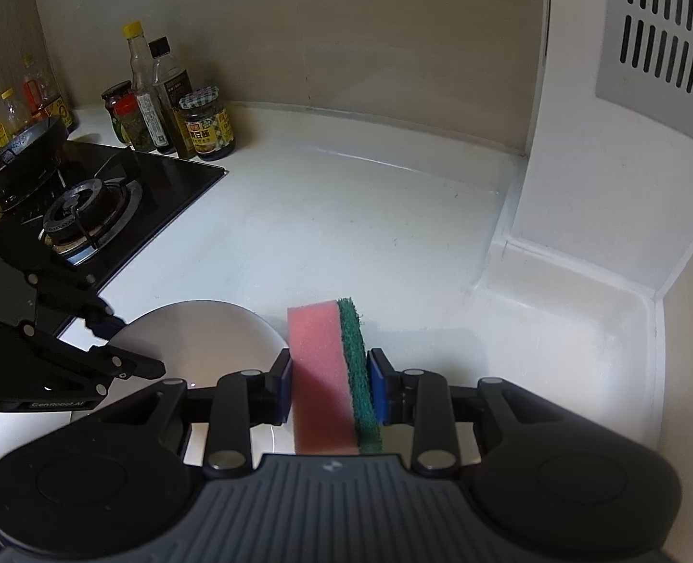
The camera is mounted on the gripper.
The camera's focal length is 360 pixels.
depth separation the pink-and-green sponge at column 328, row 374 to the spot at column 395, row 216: 24.3 centimetres
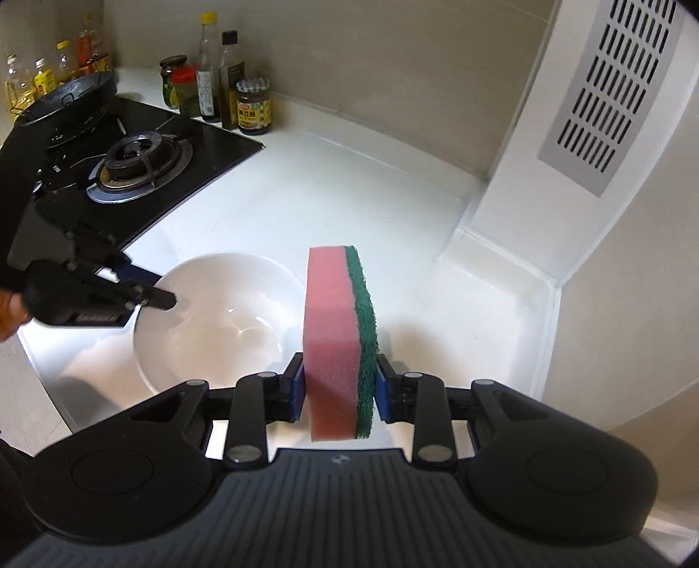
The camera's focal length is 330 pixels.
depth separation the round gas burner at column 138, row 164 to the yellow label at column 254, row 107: 7.6 centimetres
